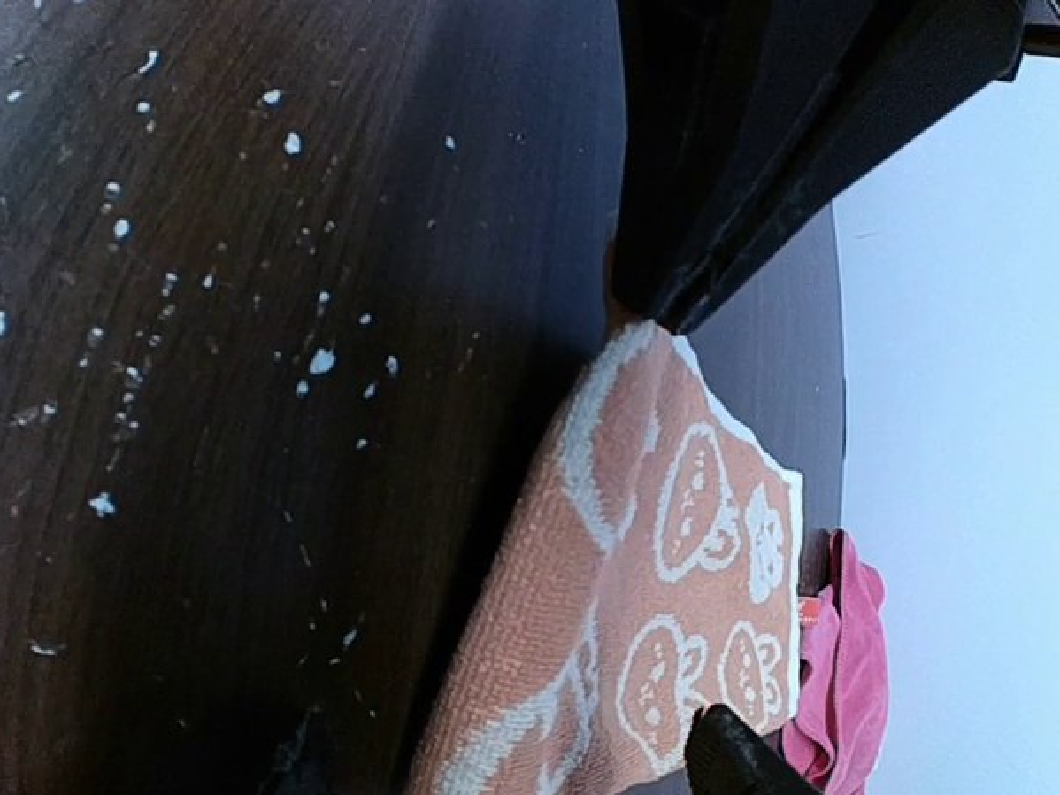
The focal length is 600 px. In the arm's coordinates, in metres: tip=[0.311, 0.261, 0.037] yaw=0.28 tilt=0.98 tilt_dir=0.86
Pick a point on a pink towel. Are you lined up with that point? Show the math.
Pink towel: at (834, 739)
Where the gripper would land if lowered vertically: (491, 735)
Gap right in the image ≈ 0.339 m
Gap up in the image ≈ -0.157 m
Image right, in the arm's axes = (cos(yaw), sin(yaw)) = (cos(0.28), sin(0.28)) = (0.961, 0.276)
Image up, in the arm's axes = (-sin(yaw), cos(yaw)) = (-0.276, 0.961)
Move = gap right × image right + gap up × image up = 0.339 × (0.961, 0.276) + (-0.157) × (-0.276, 0.961) = (0.369, -0.057) m
Target = tip + move = (0.311, 0.261) + (0.369, -0.057) = (0.680, 0.204) m
Distance to move = √(0.369² + (-0.057)²) = 0.373 m
Lined up (within 0.02 m)? 0.373 ≥ 0.02, so no
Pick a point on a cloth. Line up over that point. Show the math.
Cloth: at (637, 606)
Where the gripper would land if lowered vertically: (491, 735)
Gap right in the image ≈ 0.070 m
Gap up in the image ≈ 0.008 m
Image right, in the arm's axes = (cos(yaw), sin(yaw)) = (cos(0.28), sin(0.28)) = (0.961, 0.276)
Image up, in the arm's axes = (-sin(yaw), cos(yaw)) = (-0.276, 0.961)
Move = gap right × image right + gap up × image up = 0.070 × (0.961, 0.276) + 0.008 × (-0.276, 0.961) = (0.065, 0.027) m
Target = tip + move = (0.311, 0.261) + (0.065, 0.027) = (0.376, 0.288) m
Distance to move = √(0.065² + 0.027²) = 0.070 m
Lined up already (within 0.02 m)? 0.070 ≥ 0.02, so no
